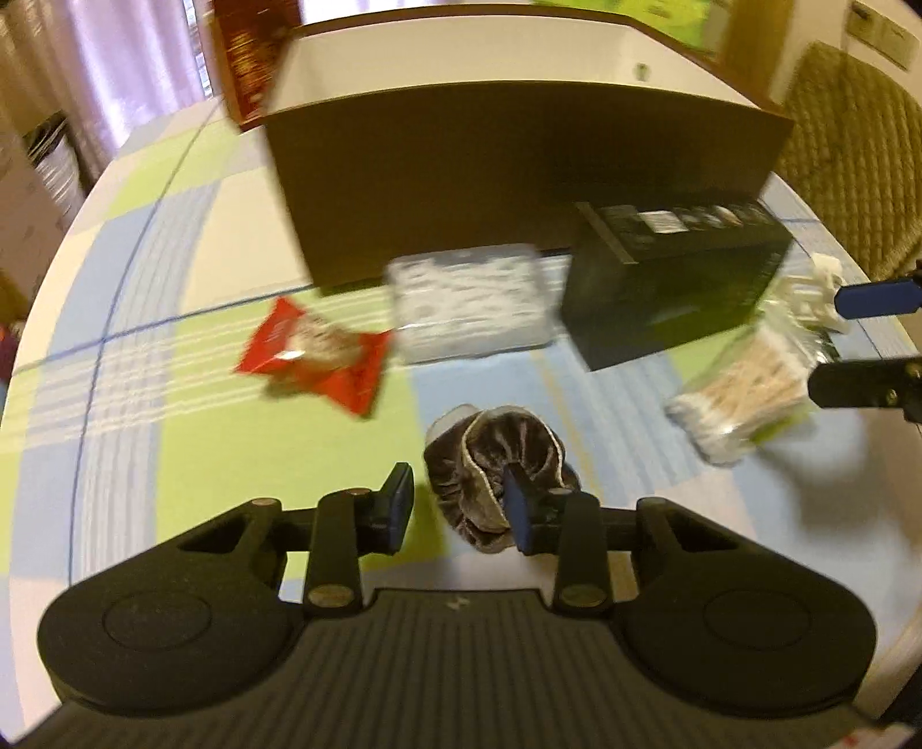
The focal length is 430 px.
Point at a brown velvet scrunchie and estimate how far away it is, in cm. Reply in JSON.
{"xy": [472, 446], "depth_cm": 14.7}
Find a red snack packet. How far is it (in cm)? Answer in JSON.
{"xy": [295, 347], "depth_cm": 19.4}
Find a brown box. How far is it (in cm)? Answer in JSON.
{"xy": [404, 149], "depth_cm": 18.3}
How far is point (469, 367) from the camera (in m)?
0.223
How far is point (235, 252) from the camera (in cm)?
27.4
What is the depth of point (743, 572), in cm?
5.7
